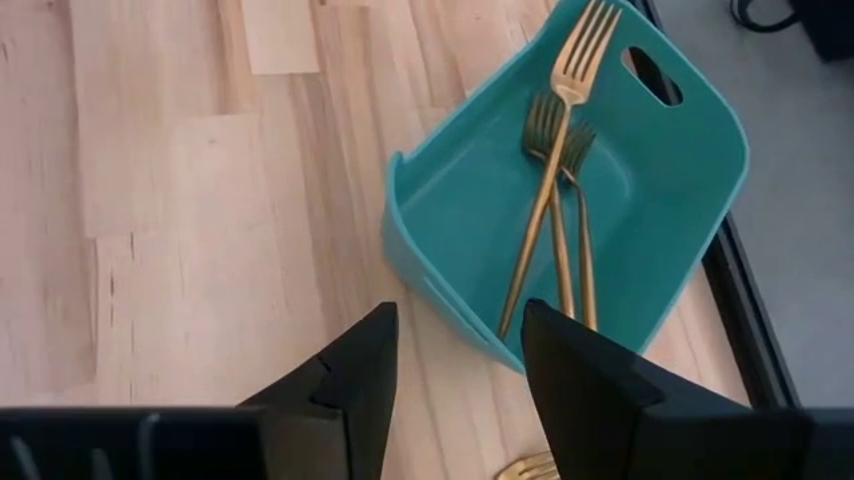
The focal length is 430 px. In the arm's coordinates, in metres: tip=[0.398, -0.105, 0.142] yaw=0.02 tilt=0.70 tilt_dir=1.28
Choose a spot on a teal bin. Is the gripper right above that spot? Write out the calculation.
Teal bin: pixel (694, 147)
Spot straight below the gripper: (379, 350)
Gap right in the picture ≈ 0.184 m
Gap up in the picture ≈ 0.121 m
Picture right, in the arm's axes = (cos(yaw), sin(yaw)) = (cos(0.02), sin(0.02)) = (1.000, 0.020)
Picture up, in the arm's axes = (-sin(yaw), cos(yaw)) = (-0.020, 1.000)
Move = gap right × picture right + gap up × picture up = 0.184 × (1.000, 0.020) + 0.121 × (-0.020, 1.000) = (0.182, 0.125) m
Target = tip + move = (0.398, -0.105) + (0.182, 0.125) = (0.580, 0.020) m
Length of the move = √(0.182² + 0.125²) = 0.221 m
Lined up (within 0.02 m)? 0.221 ≥ 0.02, so no
